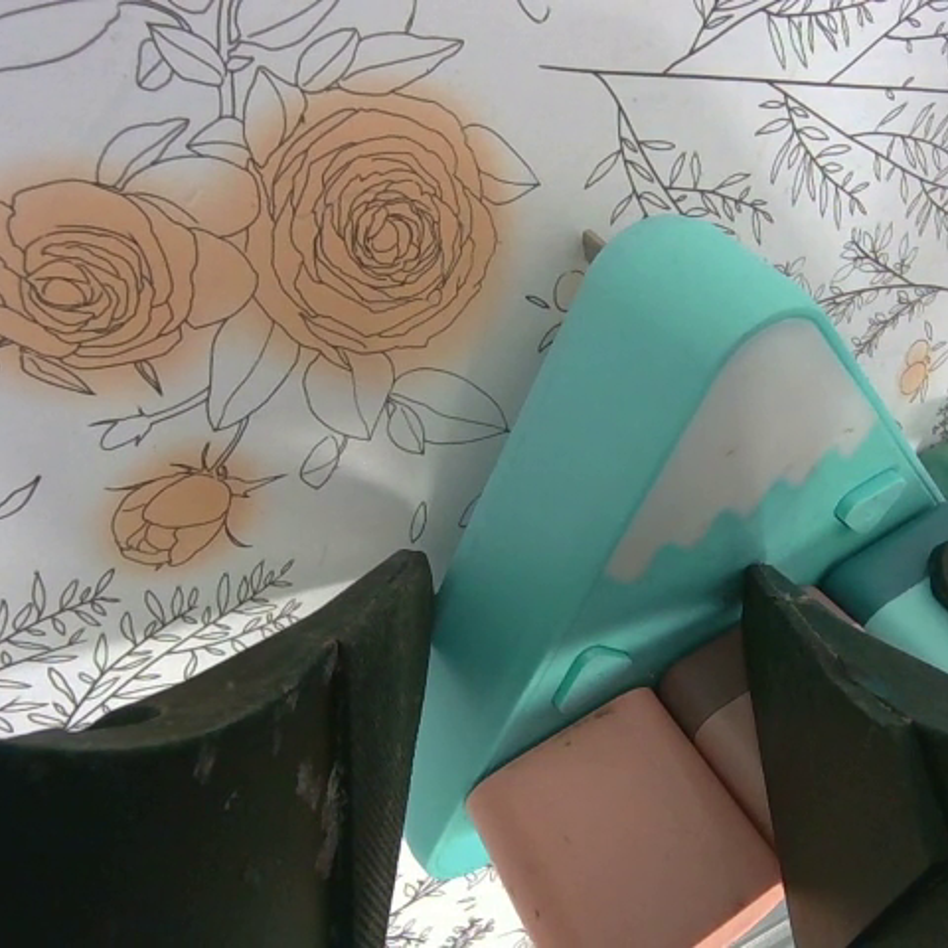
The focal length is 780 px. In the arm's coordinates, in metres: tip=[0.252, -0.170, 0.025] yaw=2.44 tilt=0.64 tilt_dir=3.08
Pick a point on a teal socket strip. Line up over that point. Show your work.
Teal socket strip: pixel (682, 354)
Going straight down, the gripper lands at: (583, 573)
Gap right in the image ~ 0.001 m
Gap up in the image ~ 0.051 m
Image right, in the arm's axes = (cos(yaw), sin(yaw)) = (cos(2.44), sin(2.44)) = (-0.764, 0.645)
Image up, in the arm's axes = (-sin(yaw), cos(yaw)) = (-0.645, -0.764)
Move = gap right * image right + gap up * image up = 0.001 * (-0.764, 0.645) + 0.051 * (-0.645, -0.764) = (-0.034, -0.038) m
Goal = tip + move = (0.252, -0.170) + (-0.034, -0.038) = (0.218, -0.208) m
Length of the move = sqrt((-0.034)**2 + (-0.038)**2) = 0.051 m
Already lined up (within 0.02 m)? 0.051 >= 0.02, so no
